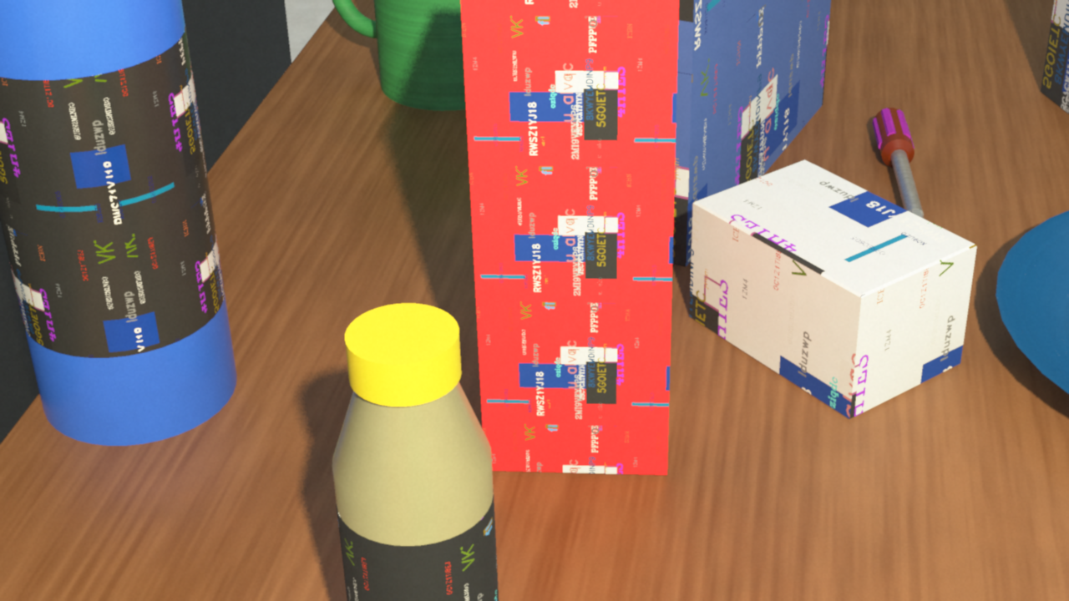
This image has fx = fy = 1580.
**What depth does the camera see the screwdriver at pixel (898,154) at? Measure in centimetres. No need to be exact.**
77

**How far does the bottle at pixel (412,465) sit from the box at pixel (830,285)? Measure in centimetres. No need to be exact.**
23

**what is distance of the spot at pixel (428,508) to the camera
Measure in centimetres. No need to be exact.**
42

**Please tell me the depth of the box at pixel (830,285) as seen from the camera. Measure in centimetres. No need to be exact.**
59

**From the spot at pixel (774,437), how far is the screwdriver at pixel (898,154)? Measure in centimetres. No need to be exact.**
23

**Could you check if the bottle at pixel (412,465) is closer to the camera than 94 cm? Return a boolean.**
True

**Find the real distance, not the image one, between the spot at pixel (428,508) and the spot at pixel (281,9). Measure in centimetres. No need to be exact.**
96

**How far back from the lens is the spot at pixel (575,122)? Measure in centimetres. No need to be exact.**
51

